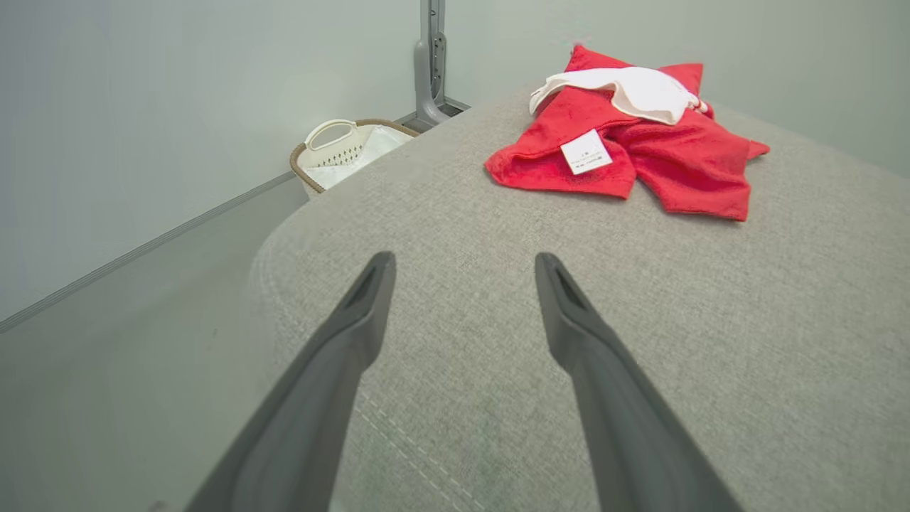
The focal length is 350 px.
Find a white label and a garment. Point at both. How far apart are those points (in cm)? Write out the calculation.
White label: pixel (586, 153), depth ≈ 23.7 cm
Garment: pixel (687, 157), depth ≈ 23.2 cm
Offset across the image ≈ 6.7 cm
Depth offset = 23.7 − 23.2 = 0.5 cm
Straight-line distance = √(offset across the image² + depth offset²) = √(6.7² + 0.5²) = 6.7 cm
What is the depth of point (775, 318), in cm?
18.7
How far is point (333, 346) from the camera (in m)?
0.07
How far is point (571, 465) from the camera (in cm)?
14.2
